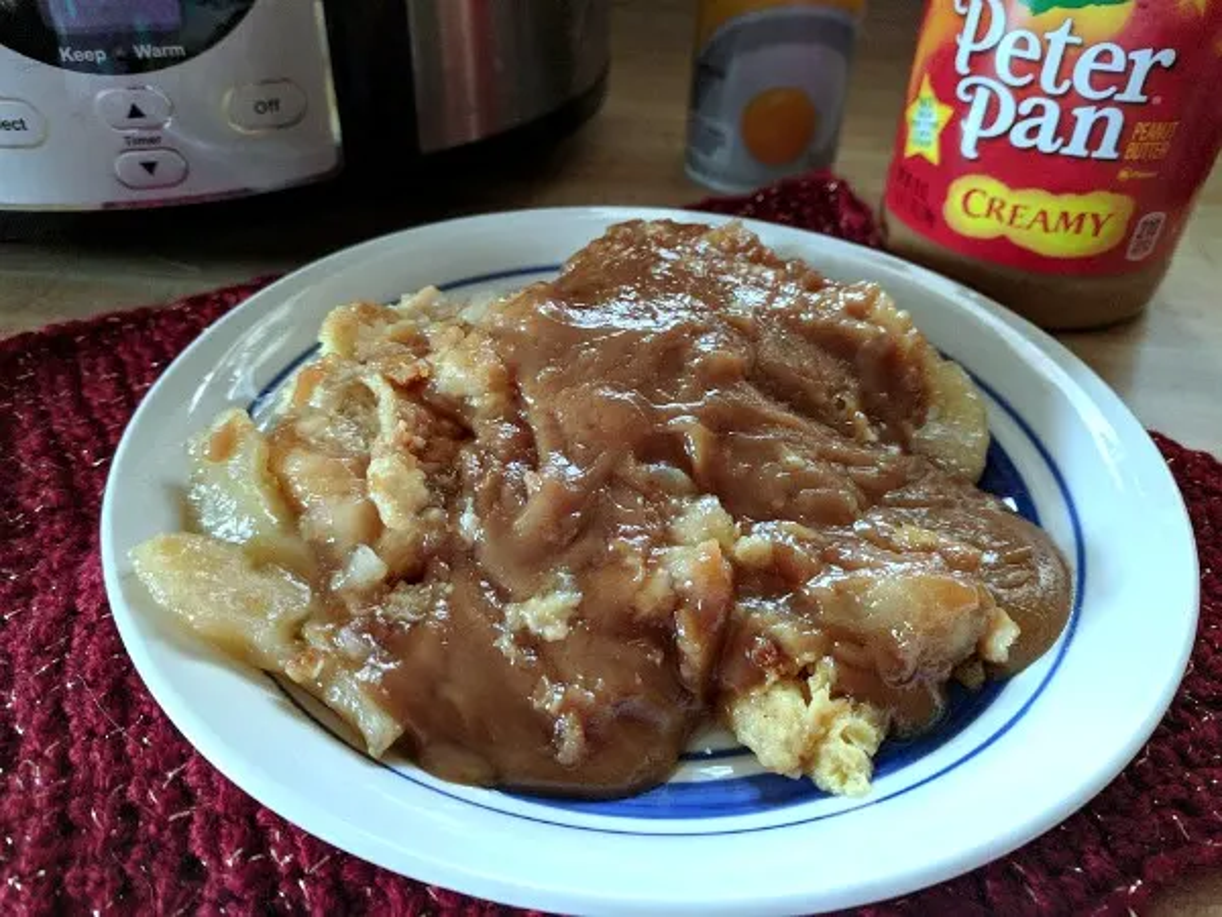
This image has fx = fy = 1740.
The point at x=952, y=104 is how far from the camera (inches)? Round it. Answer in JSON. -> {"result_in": 17}
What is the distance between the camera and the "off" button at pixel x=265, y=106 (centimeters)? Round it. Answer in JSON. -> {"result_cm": 45}
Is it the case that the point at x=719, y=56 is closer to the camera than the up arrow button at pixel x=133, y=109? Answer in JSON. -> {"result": false}
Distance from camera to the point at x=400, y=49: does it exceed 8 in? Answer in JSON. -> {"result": true}
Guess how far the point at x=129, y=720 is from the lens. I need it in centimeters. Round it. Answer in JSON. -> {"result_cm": 36}
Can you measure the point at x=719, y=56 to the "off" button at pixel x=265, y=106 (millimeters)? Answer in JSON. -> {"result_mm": 144}
